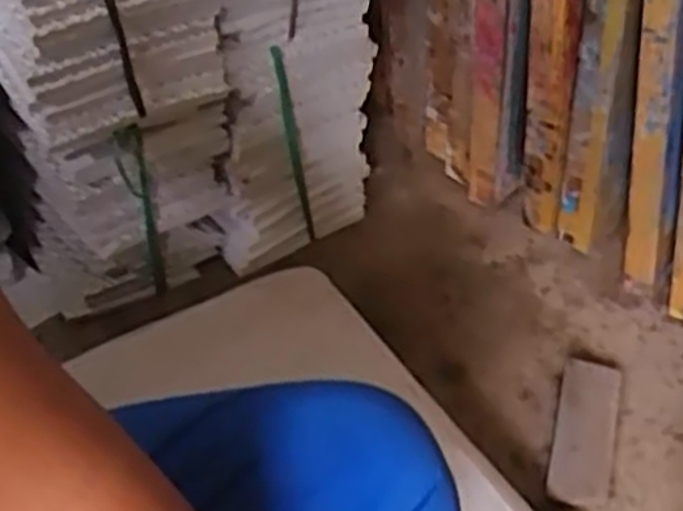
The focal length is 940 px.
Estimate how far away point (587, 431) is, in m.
0.812
